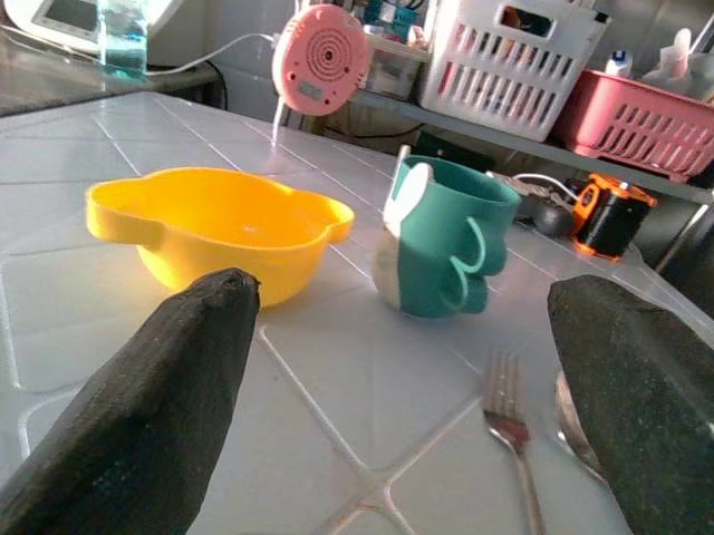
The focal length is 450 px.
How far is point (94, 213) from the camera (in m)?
0.209
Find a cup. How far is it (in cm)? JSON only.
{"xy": [441, 240], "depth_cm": 26.6}
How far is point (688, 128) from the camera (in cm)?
70.8
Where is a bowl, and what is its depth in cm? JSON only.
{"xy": [224, 229], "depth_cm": 30.1}
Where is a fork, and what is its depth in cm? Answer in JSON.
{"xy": [507, 417], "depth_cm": 23.6}
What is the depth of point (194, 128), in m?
0.592
